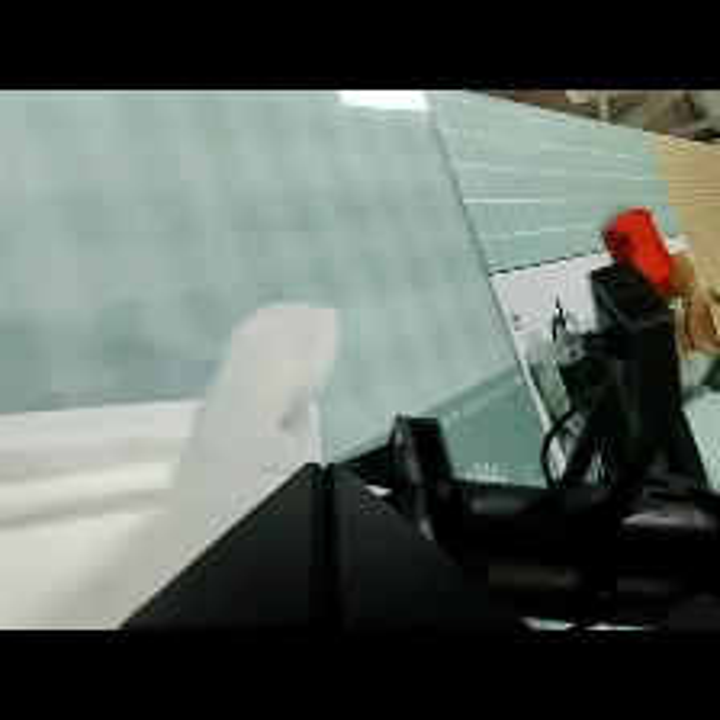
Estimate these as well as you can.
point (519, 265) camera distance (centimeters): 100.0
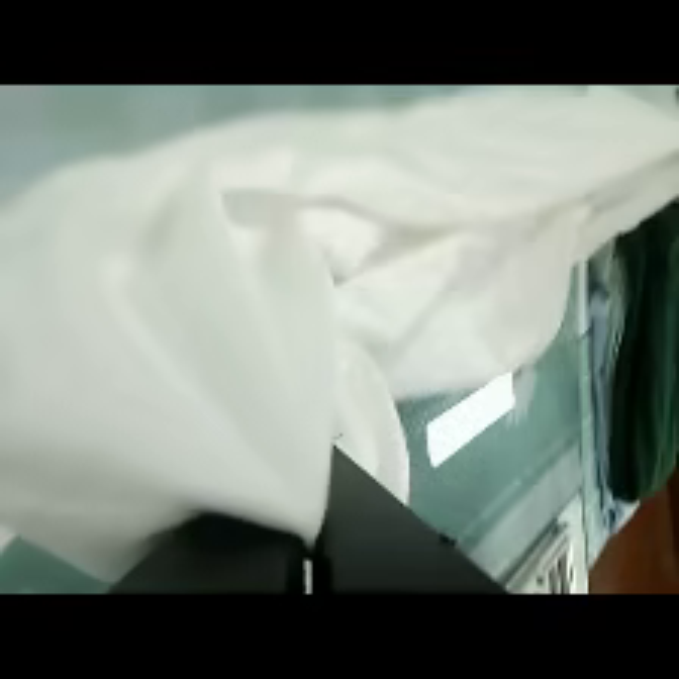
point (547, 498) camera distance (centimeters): 75.3
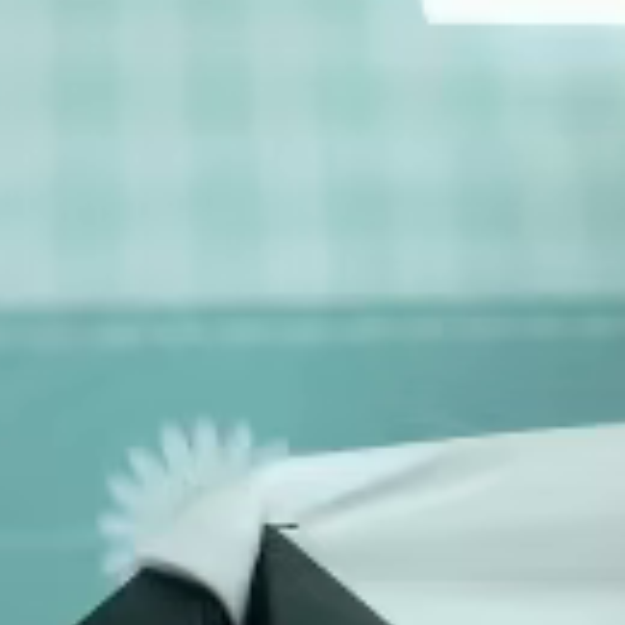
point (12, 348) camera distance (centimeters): 60.0
